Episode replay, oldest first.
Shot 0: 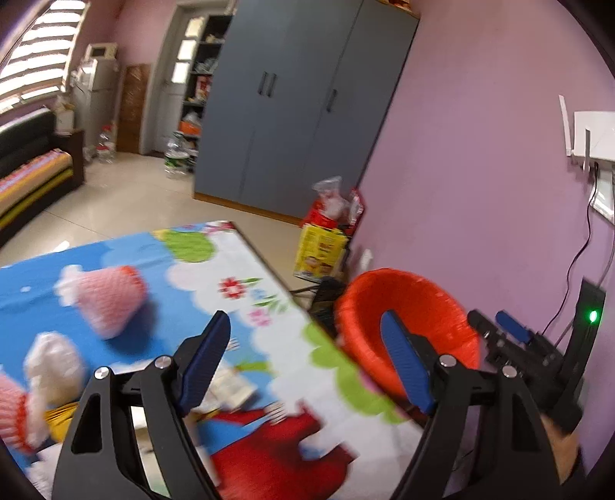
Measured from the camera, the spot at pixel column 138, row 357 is 7.7 in away.
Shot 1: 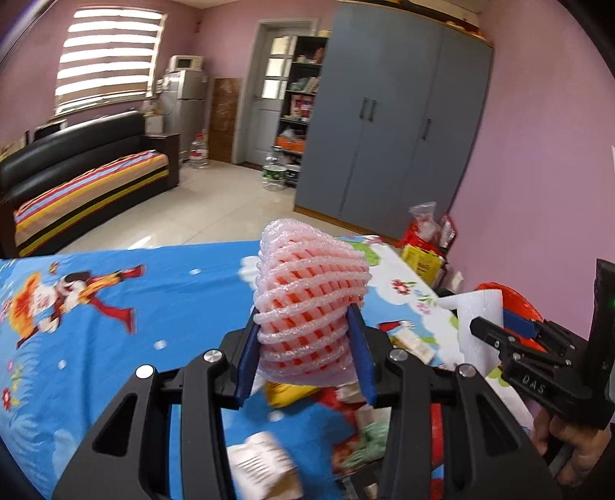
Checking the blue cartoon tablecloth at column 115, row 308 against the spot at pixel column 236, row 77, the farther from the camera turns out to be the spot at pixel column 236, row 77.
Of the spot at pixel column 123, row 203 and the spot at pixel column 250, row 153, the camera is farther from the spot at pixel column 250, row 153.
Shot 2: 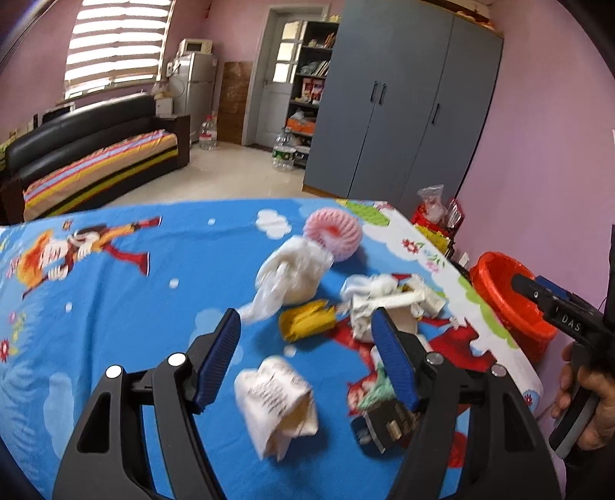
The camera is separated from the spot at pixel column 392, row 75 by 48.3 in.
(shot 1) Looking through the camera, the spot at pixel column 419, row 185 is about 60.7 in away.
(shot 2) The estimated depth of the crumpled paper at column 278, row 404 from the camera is 5.3 in.
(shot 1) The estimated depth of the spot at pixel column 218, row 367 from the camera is 2.7 in.
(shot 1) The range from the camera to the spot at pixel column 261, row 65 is 92.9 in.
